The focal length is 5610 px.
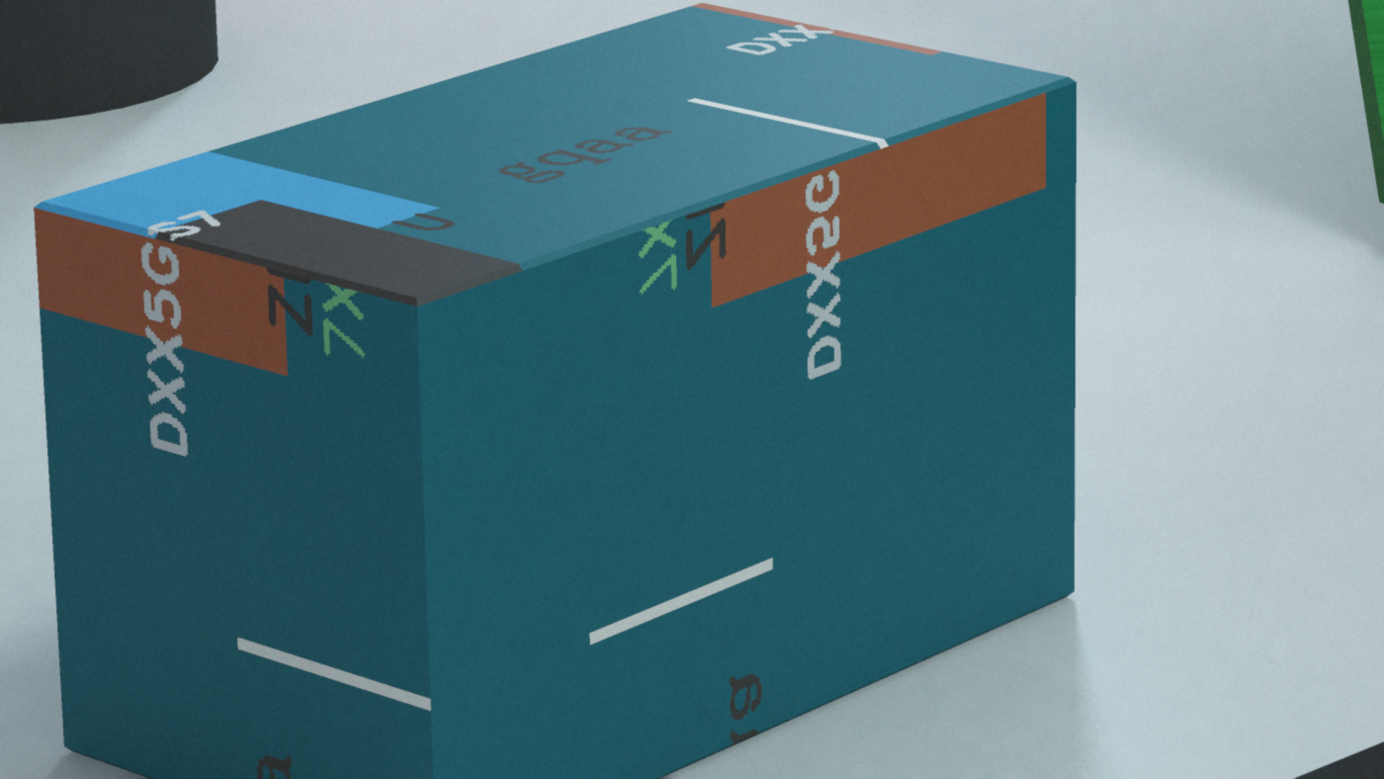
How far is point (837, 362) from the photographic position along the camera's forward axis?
2.493ft

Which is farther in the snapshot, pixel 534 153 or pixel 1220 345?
pixel 1220 345

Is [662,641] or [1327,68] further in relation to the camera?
[1327,68]

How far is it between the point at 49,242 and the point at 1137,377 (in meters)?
0.232

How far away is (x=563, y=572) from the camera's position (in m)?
0.725

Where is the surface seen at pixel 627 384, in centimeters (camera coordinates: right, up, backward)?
(-0.8, 0.1, -72.7)

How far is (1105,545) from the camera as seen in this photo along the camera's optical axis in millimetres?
833

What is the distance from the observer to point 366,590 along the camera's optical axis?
2.340ft

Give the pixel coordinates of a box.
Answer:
[562,407]

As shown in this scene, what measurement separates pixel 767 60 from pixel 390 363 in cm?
11.9

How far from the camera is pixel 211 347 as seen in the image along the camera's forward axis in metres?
0.722

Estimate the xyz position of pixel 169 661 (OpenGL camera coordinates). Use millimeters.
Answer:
(-69, -36, -743)

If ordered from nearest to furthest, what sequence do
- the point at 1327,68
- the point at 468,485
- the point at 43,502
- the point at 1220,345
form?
the point at 468,485, the point at 43,502, the point at 1220,345, the point at 1327,68

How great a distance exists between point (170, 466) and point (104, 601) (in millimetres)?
26

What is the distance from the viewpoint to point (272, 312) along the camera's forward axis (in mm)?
712

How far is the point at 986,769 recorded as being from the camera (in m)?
0.751

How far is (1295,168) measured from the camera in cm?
102.1

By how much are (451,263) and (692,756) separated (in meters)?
0.085
